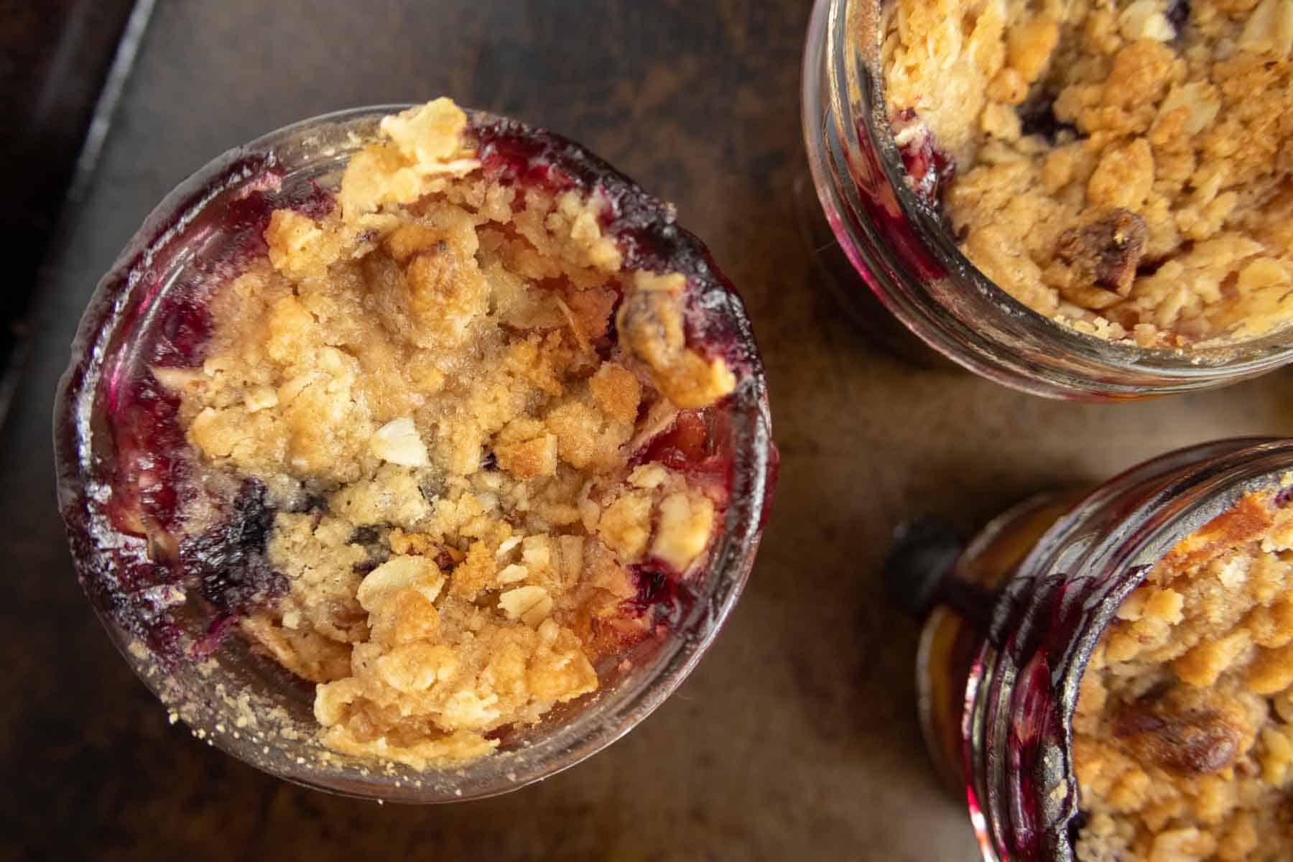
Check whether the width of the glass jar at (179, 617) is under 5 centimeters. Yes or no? no
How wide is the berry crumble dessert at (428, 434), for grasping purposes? approx. 7.6 centimeters
